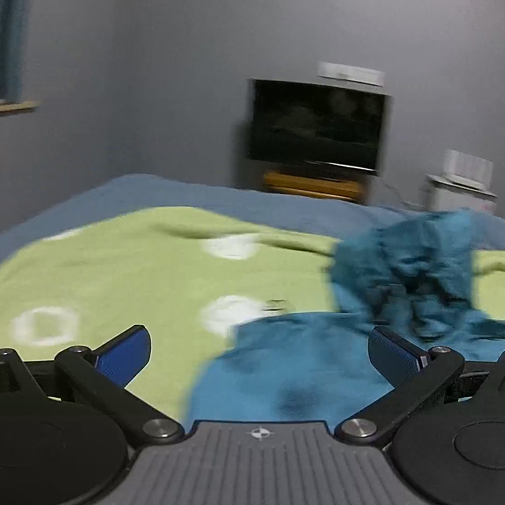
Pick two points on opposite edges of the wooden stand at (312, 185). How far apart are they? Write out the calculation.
True span ≈ 56.3 cm
Edge pixels: (263, 180), (364, 192)
Apparent span = √((364 − 263)² + (192 − 180)²) = 102 px
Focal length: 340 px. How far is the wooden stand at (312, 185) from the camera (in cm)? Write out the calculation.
Distance = focal length × true span / apparent span = 340 × 56.3 / 102 = 187.7 cm
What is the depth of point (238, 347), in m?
0.437
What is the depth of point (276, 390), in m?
0.389
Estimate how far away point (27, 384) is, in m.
0.066
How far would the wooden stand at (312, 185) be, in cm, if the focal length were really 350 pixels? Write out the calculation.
Distance = focal length × true span / apparent span = 350 × 56.3 / 102 = 193.2 cm
